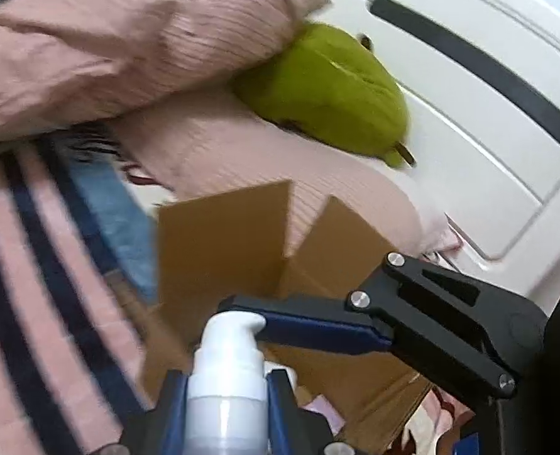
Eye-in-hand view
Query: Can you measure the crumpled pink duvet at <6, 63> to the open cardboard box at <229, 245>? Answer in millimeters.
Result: Close to 362 millimeters.
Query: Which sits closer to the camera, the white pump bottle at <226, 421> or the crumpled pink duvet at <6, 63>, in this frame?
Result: That's the white pump bottle.
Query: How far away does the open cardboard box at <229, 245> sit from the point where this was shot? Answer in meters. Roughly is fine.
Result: 0.28 meters, roughly.
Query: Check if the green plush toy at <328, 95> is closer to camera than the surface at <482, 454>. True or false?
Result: false
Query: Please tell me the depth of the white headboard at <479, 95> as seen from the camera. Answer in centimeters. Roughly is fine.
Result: Looks like 64 centimeters.
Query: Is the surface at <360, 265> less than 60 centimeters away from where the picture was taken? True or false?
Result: true
